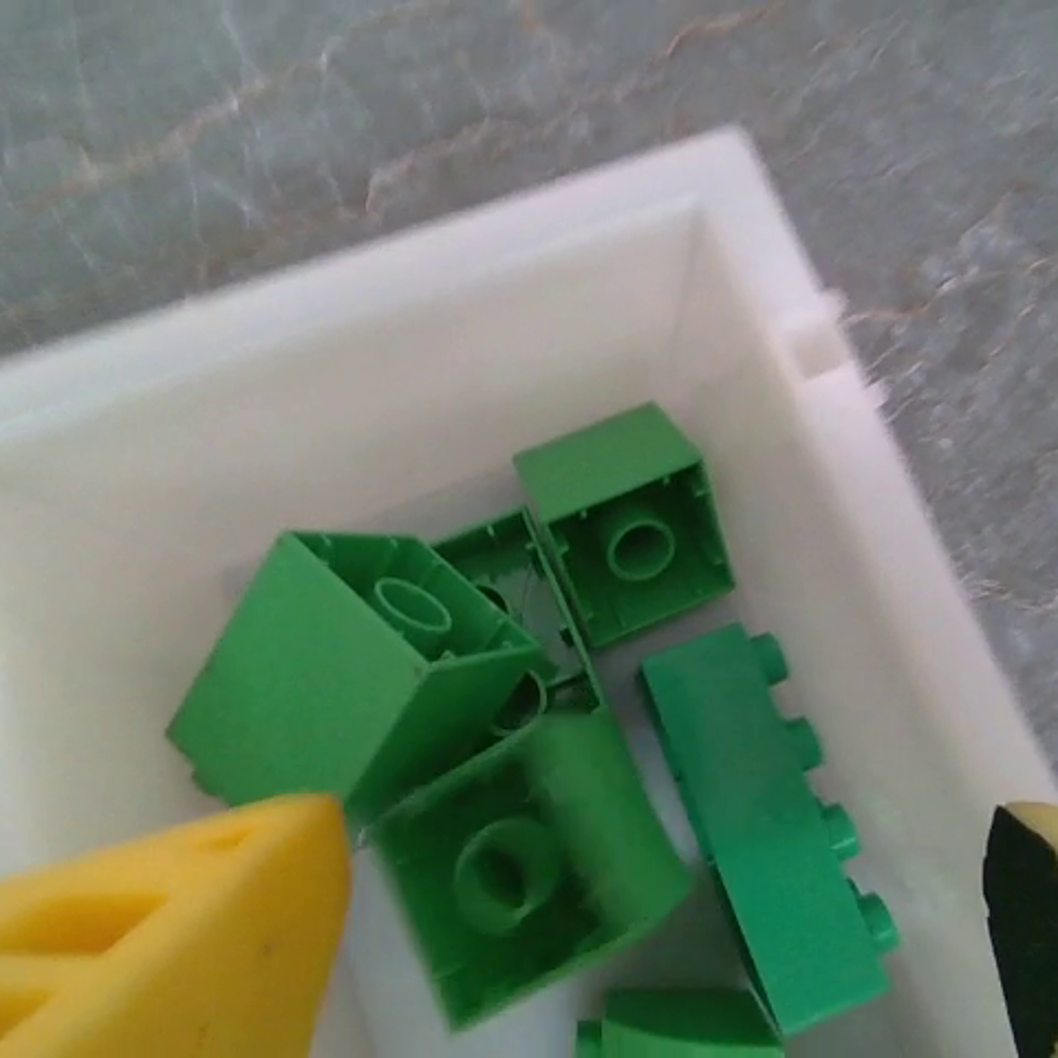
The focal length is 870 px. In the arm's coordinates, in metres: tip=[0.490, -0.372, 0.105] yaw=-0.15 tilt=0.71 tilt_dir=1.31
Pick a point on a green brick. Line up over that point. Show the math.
Green brick: at (360, 673)
Where the gripper would land: (639, 820)
Offset right in the picture ≈ -0.039 m
Offset up in the picture ≈ 0.021 m
Picture right, in the arm's axes = (cos(yaw), sin(yaw)) = (cos(-0.15), sin(-0.15)) = (0.989, -0.149)
Picture up, in the arm's axes = (-sin(yaw), cos(yaw)) = (0.149, 0.989)
Move = offset right × picture right + offset up × picture up = -0.039 × (0.989, -0.149) + 0.021 × (0.149, 0.989) = (-0.035, 0.027) m
Target = tip + move = (0.490, -0.372) + (-0.035, 0.027) = (0.455, -0.345) m
Length of the move = √((-0.035)² + 0.027²) = 0.044 m
Lined up already (within 0.02 m)? 0.044 ≥ 0.02, so no
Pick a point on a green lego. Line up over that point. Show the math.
Green lego: at (620, 490)
Where the gripper would land: (639, 820)
Offset right in the picture ≈ -0.002 m
Offset up in the picture ≈ 0.056 m
Picture right, in the arm's axes = (cos(yaw), sin(yaw)) = (cos(-0.15), sin(-0.15)) = (0.989, -0.149)
Picture up, in the arm's axes = (-sin(yaw), cos(yaw)) = (0.149, 0.989)
Move = offset right × picture right + offset up × picture up = -0.002 × (0.989, -0.149) + 0.056 × (0.149, 0.989) = (0.006, 0.056) m
Target = tip + move = (0.490, -0.372) + (0.006, 0.056) = (0.496, -0.316) m
Length of the move = √(0.006² + 0.056²) = 0.056 m
Lined up already (within 0.02 m)? 0.056 ≥ 0.02, so no
